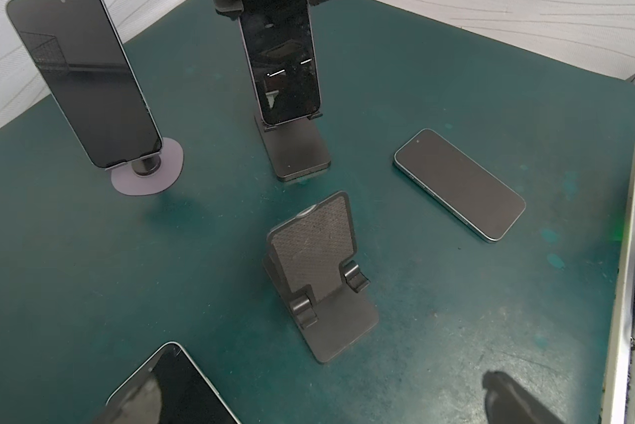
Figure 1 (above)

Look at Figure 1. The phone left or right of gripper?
Left.

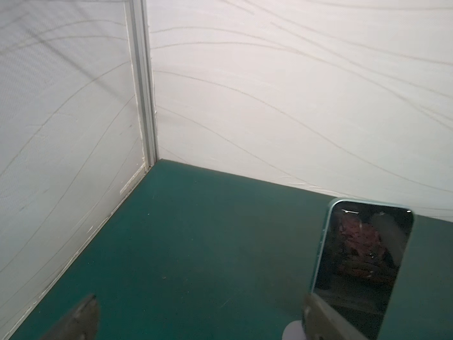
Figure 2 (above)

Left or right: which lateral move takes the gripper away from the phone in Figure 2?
Left.

